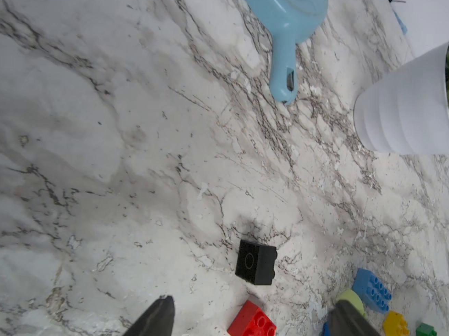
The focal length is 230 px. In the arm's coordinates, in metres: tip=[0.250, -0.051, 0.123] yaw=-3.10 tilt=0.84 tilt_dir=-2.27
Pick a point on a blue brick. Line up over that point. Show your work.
Blue brick: at (369, 288)
Spot straight below the gripper: (164, 258)
Error right in the image ≈ 0.266 m
Error up in the image ≈ -0.066 m
Image right, in the arm's axes = (cos(yaw), sin(yaw)) = (cos(-3.10), sin(-3.10)) = (-0.999, -0.042)
Image up, in the arm's axes = (-sin(yaw), cos(yaw)) = (0.042, -0.999)
Move = error right · image right + error up · image up = 0.266 · (-0.999, -0.042) + (-0.066) · (0.042, -0.999) = (-0.269, 0.055) m
Target = tip + move = (0.250, -0.051) + (-0.269, 0.055) = (-0.019, 0.004) m
Length of the move = √((-0.269)² + 0.055²) = 0.275 m
Lined up before moving (within 0.02 m)? 0.275 ≥ 0.02, so no
